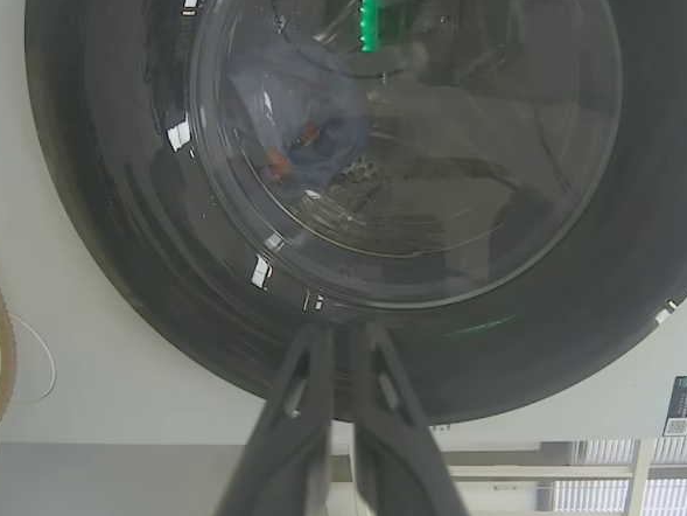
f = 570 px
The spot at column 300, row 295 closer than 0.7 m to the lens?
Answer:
Yes
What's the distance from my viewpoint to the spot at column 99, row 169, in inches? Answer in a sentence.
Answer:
From where the picture was taken, the spot at column 99, row 169 is about 15.7 in away.
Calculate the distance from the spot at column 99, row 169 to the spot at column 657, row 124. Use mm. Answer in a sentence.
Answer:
The straight-line distance between the spot at column 99, row 169 and the spot at column 657, row 124 is 377 mm.
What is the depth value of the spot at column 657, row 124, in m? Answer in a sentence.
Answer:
In this image, the depth of the spot at column 657, row 124 is roughly 0.366 m.
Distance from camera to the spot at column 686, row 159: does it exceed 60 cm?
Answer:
No
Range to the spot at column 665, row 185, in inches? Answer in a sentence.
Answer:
The spot at column 665, row 185 has a depth from the camera of 14.7 in.
